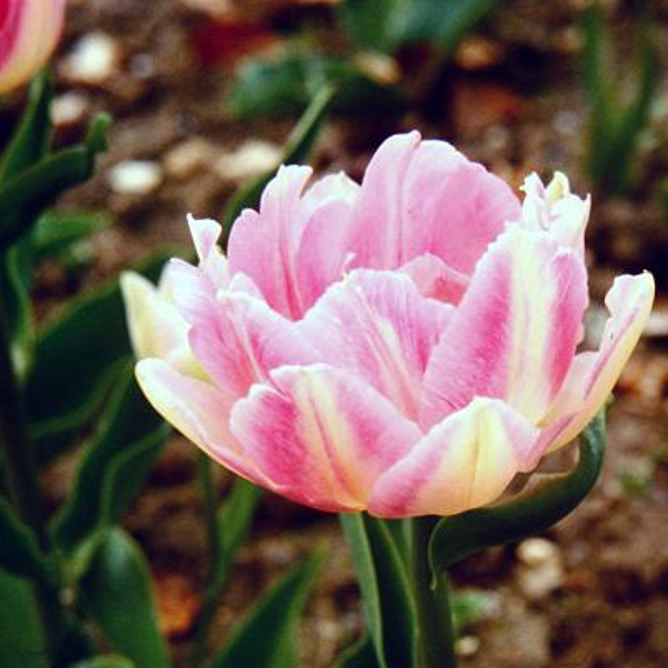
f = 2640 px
[request] At what distance from the camera does the pink tulip at (385,334) appear? (Unit: centimeters) Answer in a sentence.
[reply] The distance between the lens and the pink tulip at (385,334) is 44.0 cm.
[request] Give the depth of the pink petal at (510,329) relative to the camera. (Unit: centimeters) Answer in a sentence.
[reply] The camera is separated from the pink petal at (510,329) by 44.0 cm.
[request] Quick check: how far is the pink tulip at (385,334) from the pink petal at (510,329)? (Unit: centimeters) Answer in a sentence.
[reply] The estimated distance from the pink petal at (510,329) to the pink tulip at (385,334) is 2.1 cm.
[request] Camera distance of the spot at (625,134)? (Unit: centimeters) Answer in a sentence.
[reply] From the viewpoint of this photo, the spot at (625,134) is 82.8 cm away.
[request] How much further from the lens than the spot at (495,277) is the spot at (270,632)? (Unit: centimeters) Answer in a sentence.
[reply] Behind the spot at (495,277), at a greater camera distance, sits the spot at (270,632), by 18.2 cm.
[request] Has the spot at (440,347) got more than 76 cm of space between it and the camera? (yes/no)
[reply] No.
